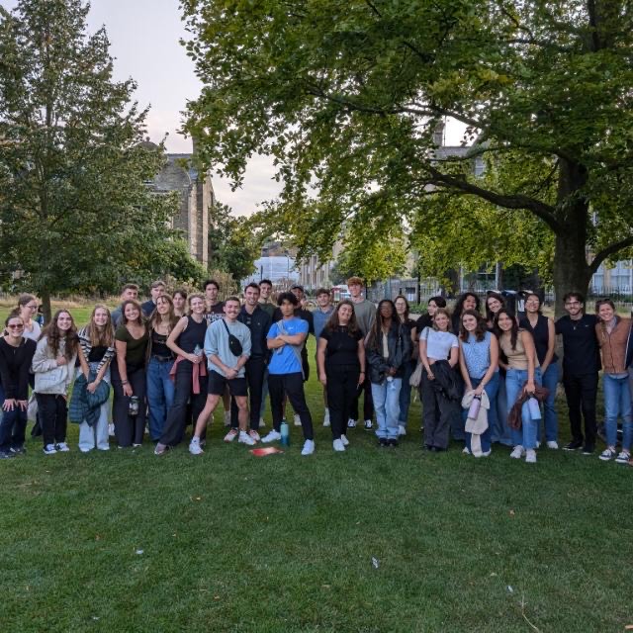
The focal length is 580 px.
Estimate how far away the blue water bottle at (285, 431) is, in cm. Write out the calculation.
Edge pixels: (285, 421), (285, 445)
Real size ≈ 32.5 cm
Apparent size = 445 − 421 = 24 px
Distance = focal length × real size ÷ apparent size = 580 × 32.5 ÷ 24 = 785.4 cm
